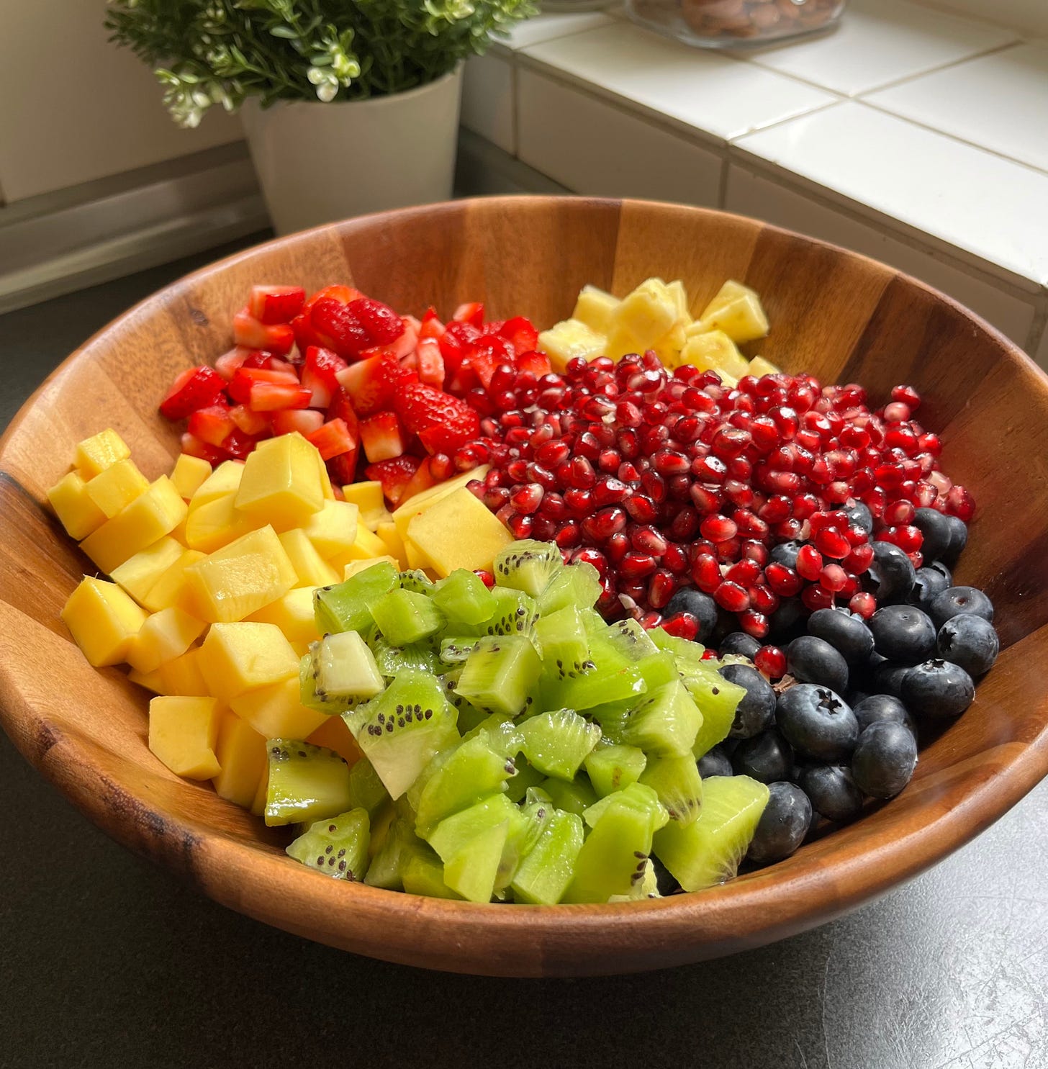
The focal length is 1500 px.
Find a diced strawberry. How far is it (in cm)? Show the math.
Position in the image: (193, 392)
Opposite edges: (162, 412), (220, 375)
Size in the image = √((220 − 162)² + (412 − 375)²) = 69 px
Physical size ≈ 1.7 cm
Distance = focal length × physical size / size in the image = 1500 × 1.7 / 69 = 37.0 cm
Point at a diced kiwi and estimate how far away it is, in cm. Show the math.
Position in the image: (404, 728)
Opposite edges: (380, 777), (430, 674)
Size in the image = √((430 − 380)² + (777 − 674)²) = 114 px
Physical size ≈ 2.1 cm
Distance = focal length × physical size / size in the image = 1500 × 2.1 / 114 = 27.6 cm
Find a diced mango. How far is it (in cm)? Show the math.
Position in the image: (242, 576)
Opposite edges: (197, 602), (284, 553)
Size in the image = √((284 − 197)² + (602 − 553)²) = 100 px
Physical size ≈ 2.1 cm
Distance = focal length × physical size / size in the image = 1500 × 2.1 / 100 = 31.5 cm
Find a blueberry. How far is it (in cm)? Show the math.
Position in the image: (817, 722)
Opposite edges: (781, 694), (851, 749)
Size in the image = √((851 − 781)² + (749 − 694)²) = 89 px
Physical size ≈ 1.8 cm
Distance = focal length × physical size / size in the image = 1500 × 1.8 / 89 = 30.3 cm
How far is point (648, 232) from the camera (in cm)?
41.4
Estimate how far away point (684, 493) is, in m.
0.341
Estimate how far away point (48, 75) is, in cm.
48.9
